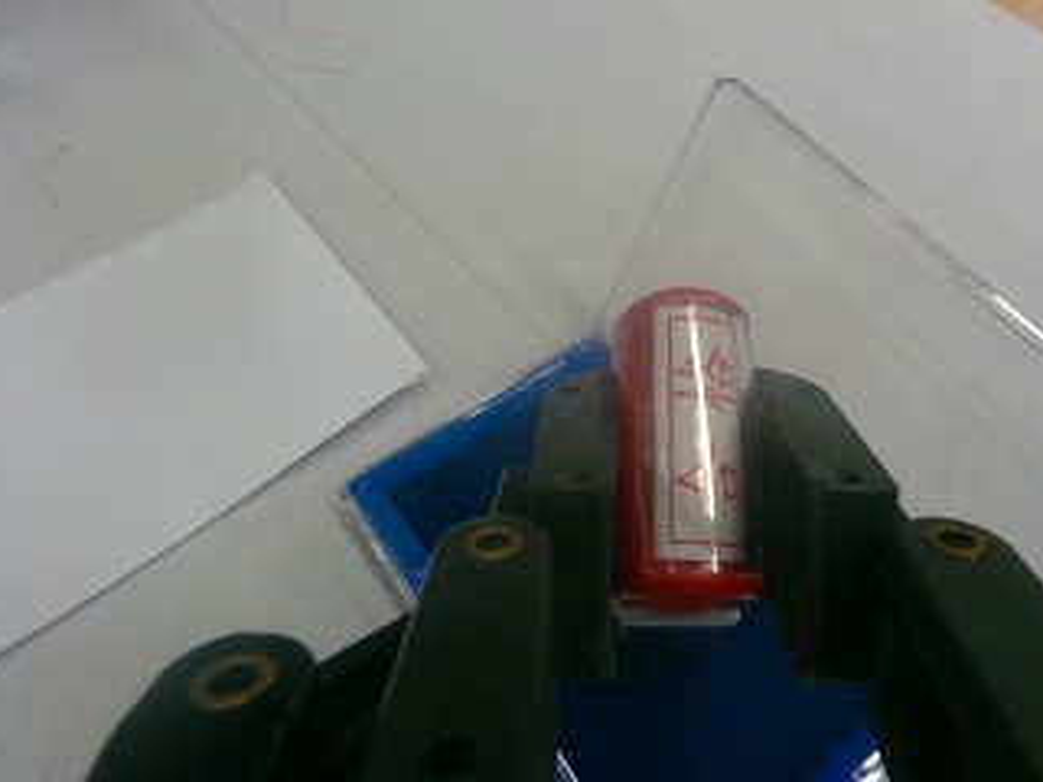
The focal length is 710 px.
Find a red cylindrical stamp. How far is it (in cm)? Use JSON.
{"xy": [682, 366], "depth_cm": 9.3}
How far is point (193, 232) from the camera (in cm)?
23.9
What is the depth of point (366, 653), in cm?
6.8
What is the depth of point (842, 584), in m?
0.074
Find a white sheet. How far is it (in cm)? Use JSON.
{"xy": [138, 392], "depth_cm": 20.8}
